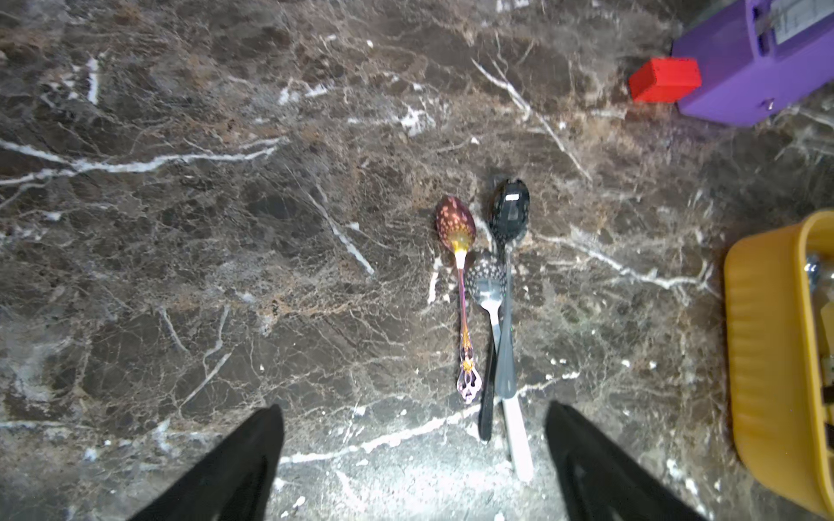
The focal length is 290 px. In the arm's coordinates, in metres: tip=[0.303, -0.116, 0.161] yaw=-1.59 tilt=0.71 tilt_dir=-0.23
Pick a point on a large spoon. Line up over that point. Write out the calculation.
Large spoon: at (456, 223)
Going straight down, the gripper lands at: (378, 361)
Error right in the image ≈ 0.065 m
Error up in the image ≈ 0.107 m
Image right, in the arm's axes = (cos(yaw), sin(yaw)) = (cos(-1.59), sin(-1.59)) = (-0.019, -1.000)
Image up, in the arm's axes = (-sin(yaw), cos(yaw)) = (1.000, -0.019)
Move = error right * image right + error up * image up = 0.065 * (-0.019, -1.000) + 0.107 * (1.000, -0.019) = (0.106, -0.067) m
Target = tip + move = (0.303, -0.116) + (0.106, -0.067) = (0.409, -0.183) m
Distance to move = sqrt(0.106^2 + (-0.067)^2) = 0.125 m
Lined up before the move (within 0.02 m)? 0.125 >= 0.02, so no
